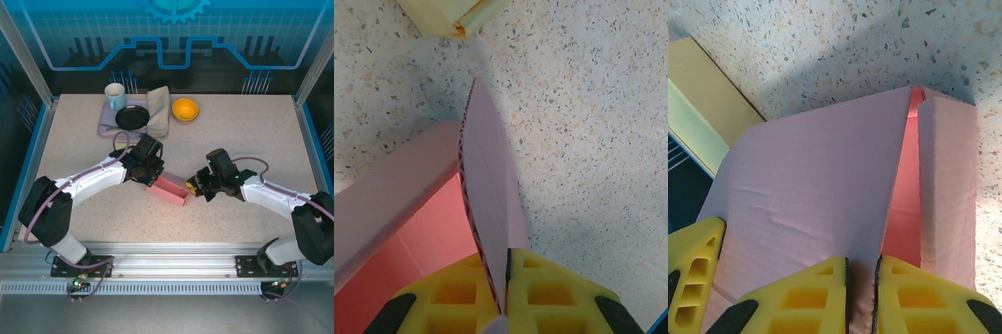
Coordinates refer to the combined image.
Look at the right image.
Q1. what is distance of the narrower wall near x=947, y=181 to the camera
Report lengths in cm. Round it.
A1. Roughly 10 cm.

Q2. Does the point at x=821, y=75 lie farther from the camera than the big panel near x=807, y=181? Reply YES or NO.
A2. YES.

